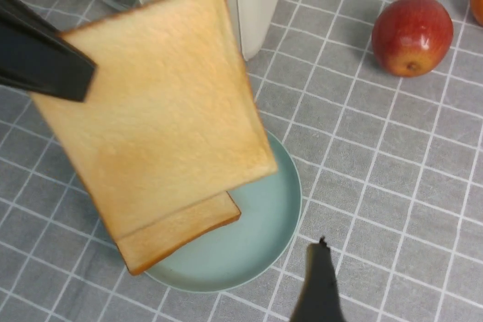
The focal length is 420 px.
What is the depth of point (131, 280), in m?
0.411
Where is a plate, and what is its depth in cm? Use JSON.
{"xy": [250, 229], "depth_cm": 41.9}
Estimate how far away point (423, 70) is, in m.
0.440
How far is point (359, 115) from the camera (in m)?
0.464
